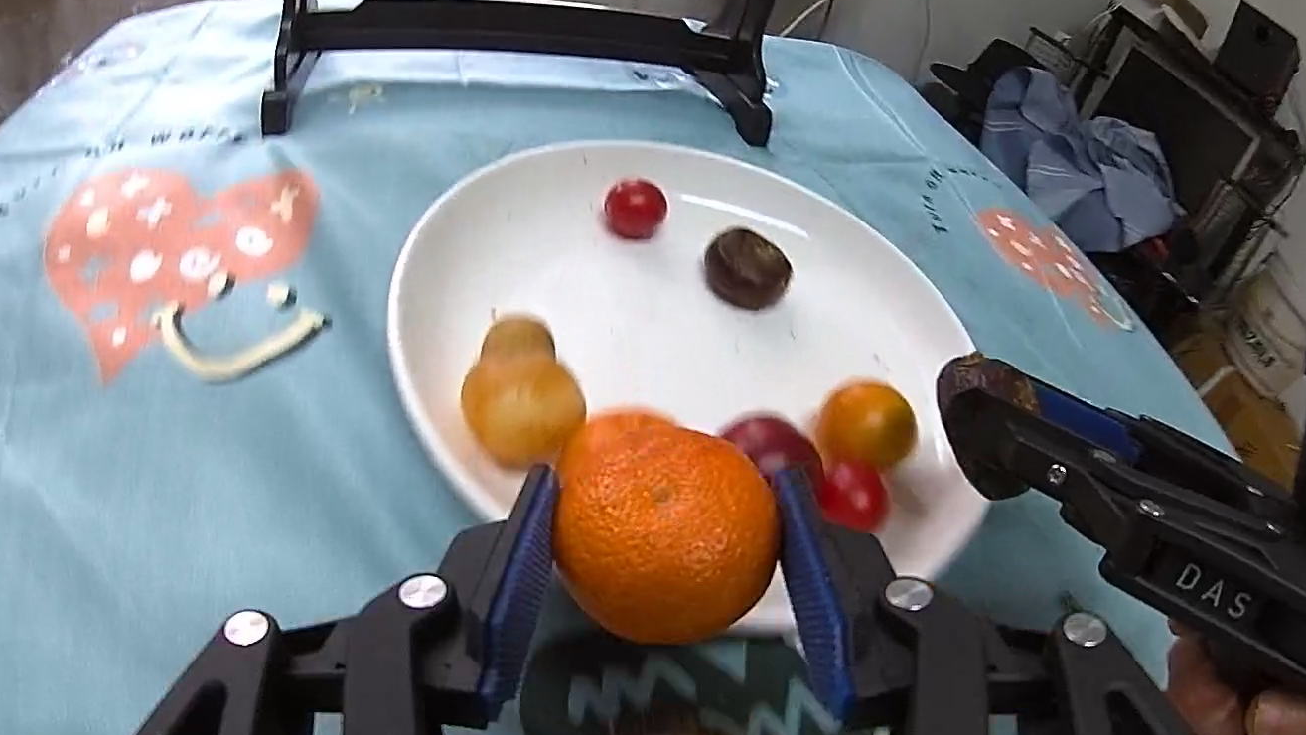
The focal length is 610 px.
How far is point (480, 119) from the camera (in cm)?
36.1
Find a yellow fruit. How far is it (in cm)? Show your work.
Position in the image: (522, 405)
Edge pixels: (467, 423), (581, 393)
Apparent size = sqrt((581 - 467)**2 + (423 - 393)**2) = 118 px
Physical size ~ 3.6 cm
Depth = focal length * physical size / apparent size = 610 * 3.6 / 118 = 18.6 cm
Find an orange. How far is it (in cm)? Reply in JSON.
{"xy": [665, 522], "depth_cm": 10.1}
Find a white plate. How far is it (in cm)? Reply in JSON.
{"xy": [516, 239], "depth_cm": 27.3}
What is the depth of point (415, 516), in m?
0.176
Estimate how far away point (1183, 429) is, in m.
0.326
